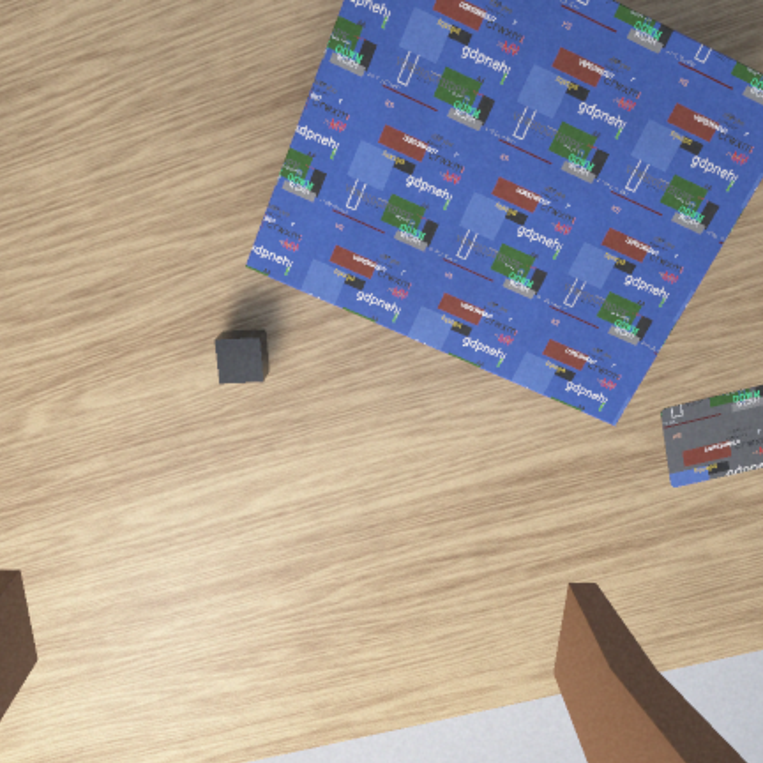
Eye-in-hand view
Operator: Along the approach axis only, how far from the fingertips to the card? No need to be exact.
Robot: 281 millimetres
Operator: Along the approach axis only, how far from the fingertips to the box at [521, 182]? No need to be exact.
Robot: 217 millimetres
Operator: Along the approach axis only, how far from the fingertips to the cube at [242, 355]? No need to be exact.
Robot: 264 millimetres
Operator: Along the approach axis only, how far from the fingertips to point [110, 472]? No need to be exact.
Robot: 286 millimetres
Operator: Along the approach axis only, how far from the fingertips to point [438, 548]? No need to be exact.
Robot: 279 millimetres
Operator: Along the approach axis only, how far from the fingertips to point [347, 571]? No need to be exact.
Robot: 279 millimetres
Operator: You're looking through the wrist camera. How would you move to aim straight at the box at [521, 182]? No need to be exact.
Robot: 87 millimetres right / 71 millimetres up
